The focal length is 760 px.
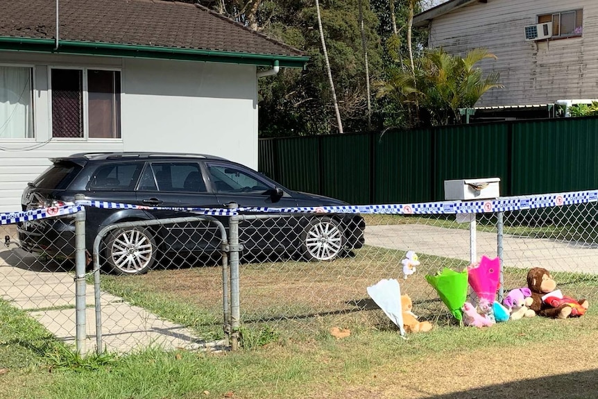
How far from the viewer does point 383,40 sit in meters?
34.4

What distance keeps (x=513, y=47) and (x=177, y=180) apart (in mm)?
15883

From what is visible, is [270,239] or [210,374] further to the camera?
[270,239]

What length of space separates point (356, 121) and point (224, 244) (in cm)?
2637

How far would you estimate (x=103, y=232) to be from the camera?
5457 millimetres

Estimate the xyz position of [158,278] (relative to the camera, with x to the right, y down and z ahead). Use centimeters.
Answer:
(-171, 96, 923)

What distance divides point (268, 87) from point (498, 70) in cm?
901

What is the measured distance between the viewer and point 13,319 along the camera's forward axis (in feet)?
22.5

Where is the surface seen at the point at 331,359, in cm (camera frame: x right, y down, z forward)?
(24, 119, 568)

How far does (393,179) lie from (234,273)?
12.6 meters

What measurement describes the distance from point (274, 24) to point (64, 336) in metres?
24.9

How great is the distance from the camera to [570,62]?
70.4ft

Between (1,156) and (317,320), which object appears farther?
(1,156)

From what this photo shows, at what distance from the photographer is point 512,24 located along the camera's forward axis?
23000 millimetres

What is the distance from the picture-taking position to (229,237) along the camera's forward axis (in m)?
5.93

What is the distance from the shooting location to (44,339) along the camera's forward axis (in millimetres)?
6125

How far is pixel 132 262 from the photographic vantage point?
31.0ft

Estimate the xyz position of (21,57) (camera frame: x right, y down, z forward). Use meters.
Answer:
(-4.84, -2.46, 13.22)

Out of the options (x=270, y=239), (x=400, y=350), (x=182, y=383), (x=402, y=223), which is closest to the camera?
(x=182, y=383)

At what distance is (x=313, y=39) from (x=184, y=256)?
2079cm

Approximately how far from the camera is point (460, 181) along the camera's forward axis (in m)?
6.79

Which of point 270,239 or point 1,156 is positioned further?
point 1,156

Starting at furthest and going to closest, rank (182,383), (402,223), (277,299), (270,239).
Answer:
(402,223), (270,239), (277,299), (182,383)
